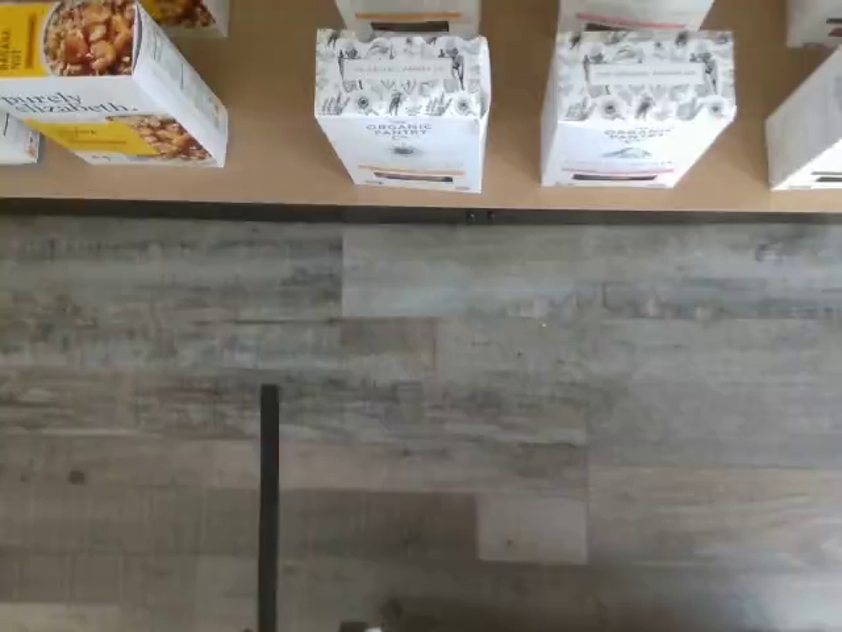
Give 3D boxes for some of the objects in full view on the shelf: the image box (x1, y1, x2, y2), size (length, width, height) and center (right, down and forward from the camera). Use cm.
1. white patterned box: [542, 30, 737, 188], [12.4, 6.5, 18.5], [15.9, -15.1, 63.9] cm
2. white patterned box: [314, 30, 491, 192], [12.3, 6.4, 19.1], [-0.7, -15.3, 64.9] cm

